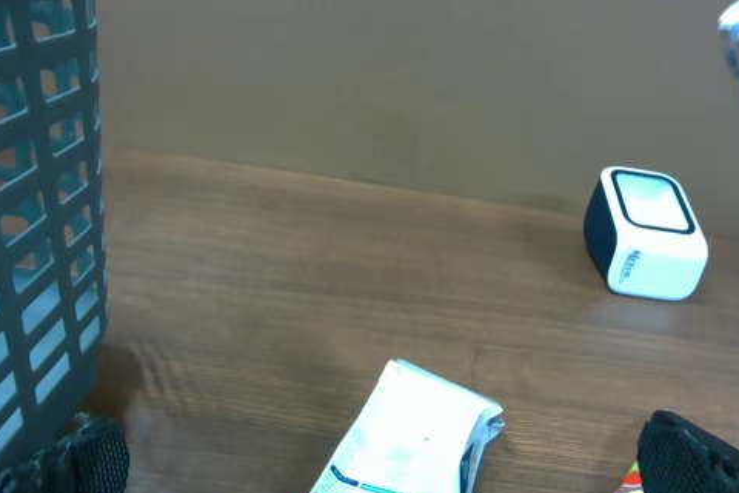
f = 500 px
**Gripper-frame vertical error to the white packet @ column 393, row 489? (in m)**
0.139 meters down

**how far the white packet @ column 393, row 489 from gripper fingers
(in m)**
approx. 0.174 meters

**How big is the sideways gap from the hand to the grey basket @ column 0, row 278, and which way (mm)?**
146 millimeters to the left

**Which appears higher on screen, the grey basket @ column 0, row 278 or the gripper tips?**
the grey basket @ column 0, row 278

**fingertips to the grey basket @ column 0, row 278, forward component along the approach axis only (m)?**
approx. 0.096 meters

